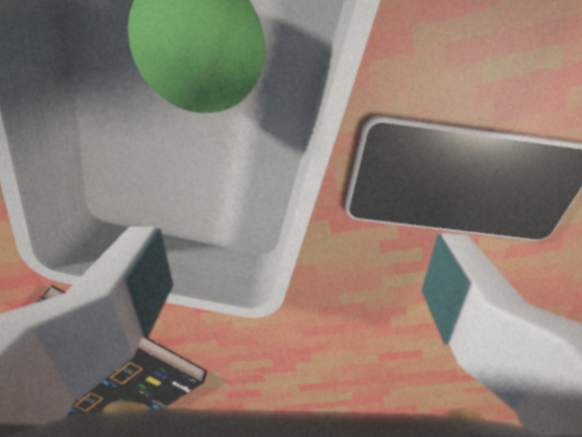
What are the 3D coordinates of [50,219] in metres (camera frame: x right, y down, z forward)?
(-0.137, 0.000, 0.195)

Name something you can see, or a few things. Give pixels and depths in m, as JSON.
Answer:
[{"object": "ball", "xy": [196, 39], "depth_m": 0.122}, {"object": "bin", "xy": [147, 151], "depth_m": 0.207}, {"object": "phone", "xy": [465, 178], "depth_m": 0.200}]

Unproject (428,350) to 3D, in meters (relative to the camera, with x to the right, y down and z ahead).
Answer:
(0.127, 0.121, 0.302)

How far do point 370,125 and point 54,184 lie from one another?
0.18m

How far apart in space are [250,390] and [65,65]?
0.32 meters

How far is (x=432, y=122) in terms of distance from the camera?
18.8cm

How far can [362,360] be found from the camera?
12.36 inches

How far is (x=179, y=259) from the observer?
22.3cm

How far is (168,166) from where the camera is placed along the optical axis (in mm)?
212

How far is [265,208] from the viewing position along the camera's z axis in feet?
0.74

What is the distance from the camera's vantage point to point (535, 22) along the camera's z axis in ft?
0.53

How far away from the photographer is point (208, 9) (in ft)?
0.40

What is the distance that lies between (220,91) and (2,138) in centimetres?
10.1

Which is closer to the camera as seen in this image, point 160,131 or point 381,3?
point 381,3

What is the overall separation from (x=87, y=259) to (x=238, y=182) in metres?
0.10

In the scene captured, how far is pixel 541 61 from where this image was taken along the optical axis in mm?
171
